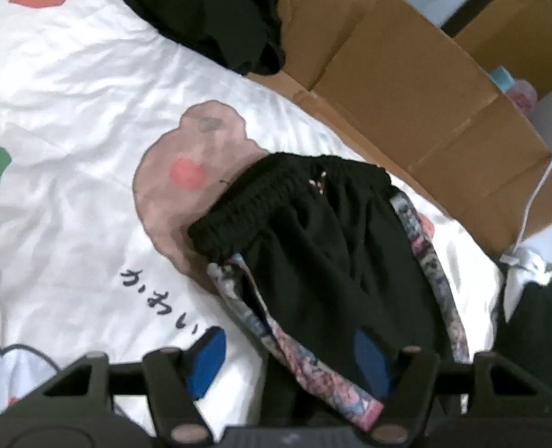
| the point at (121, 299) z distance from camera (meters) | 0.238 |
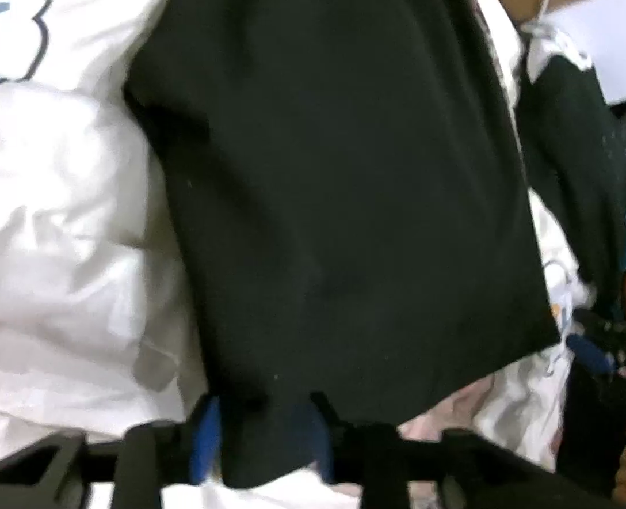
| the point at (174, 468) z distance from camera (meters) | 0.088 |
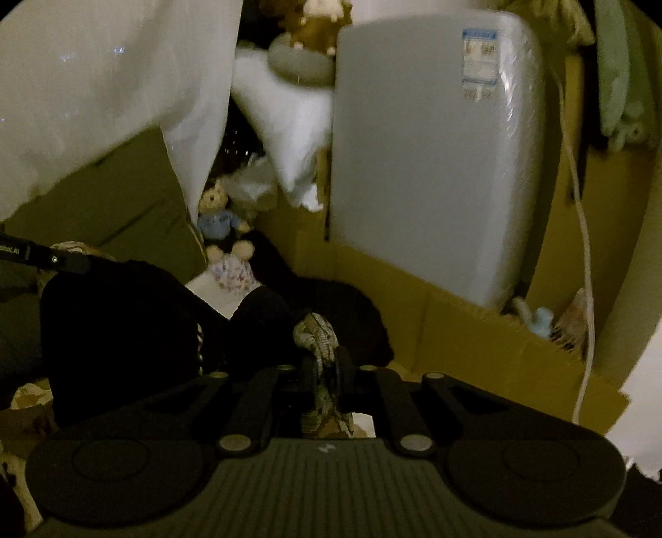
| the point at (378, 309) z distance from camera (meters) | 0.698 |
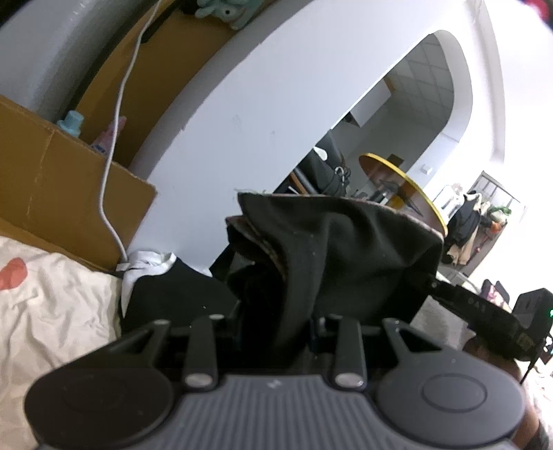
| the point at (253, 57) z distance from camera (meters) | 0.337 |
